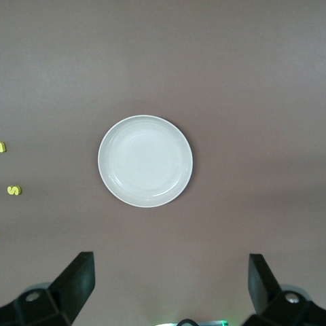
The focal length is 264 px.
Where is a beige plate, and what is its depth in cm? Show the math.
Position in the image: (144, 160)
Endpoints: (98, 161), (193, 161)
Span in the image = 193 − 98 = 95 px
Physical span ≈ 20.0 cm
Depth = focal length × physical span / span in the image = 264 × 20.0 / 95 = 55.6 cm
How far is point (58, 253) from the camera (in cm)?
62.1
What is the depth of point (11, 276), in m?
0.633
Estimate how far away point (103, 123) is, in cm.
55.8
